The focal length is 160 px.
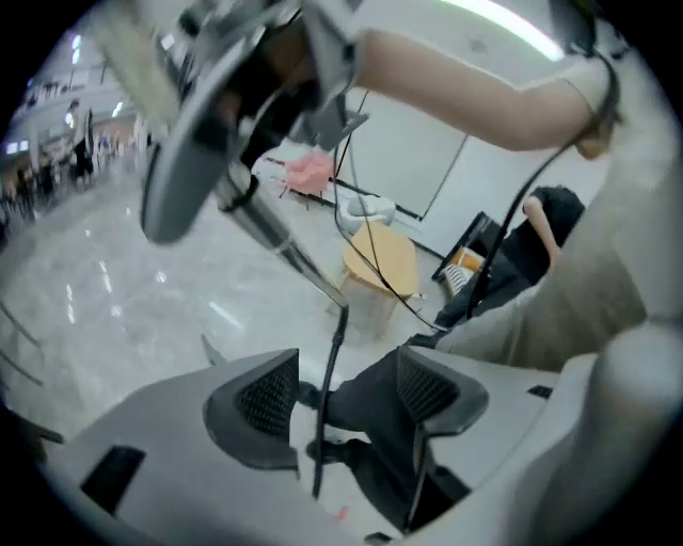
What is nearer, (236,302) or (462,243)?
(236,302)

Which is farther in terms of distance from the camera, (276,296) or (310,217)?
(310,217)

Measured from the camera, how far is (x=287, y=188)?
2.753m

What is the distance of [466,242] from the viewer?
1614 mm

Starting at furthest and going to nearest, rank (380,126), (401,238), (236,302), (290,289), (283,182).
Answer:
(283,182), (380,126), (401,238), (290,289), (236,302)

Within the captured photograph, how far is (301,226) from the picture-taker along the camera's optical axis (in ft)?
6.510

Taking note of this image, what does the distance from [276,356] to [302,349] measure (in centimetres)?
92.2

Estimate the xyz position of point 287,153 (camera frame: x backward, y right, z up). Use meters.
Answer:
(-2.649, -1.115, 2.334)

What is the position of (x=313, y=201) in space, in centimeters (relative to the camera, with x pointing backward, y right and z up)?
(-286.6, -59.0, 133.8)

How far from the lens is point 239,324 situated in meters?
0.848

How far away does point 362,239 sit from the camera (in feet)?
3.755

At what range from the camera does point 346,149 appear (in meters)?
2.389

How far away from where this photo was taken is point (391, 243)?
125.1 centimetres

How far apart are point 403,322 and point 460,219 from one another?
2216mm

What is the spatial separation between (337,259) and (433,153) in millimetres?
2282

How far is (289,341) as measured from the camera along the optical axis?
2.910 feet

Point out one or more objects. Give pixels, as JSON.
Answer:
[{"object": "thin black cable", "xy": [329, 373]}]

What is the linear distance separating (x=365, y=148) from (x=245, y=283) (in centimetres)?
266.8
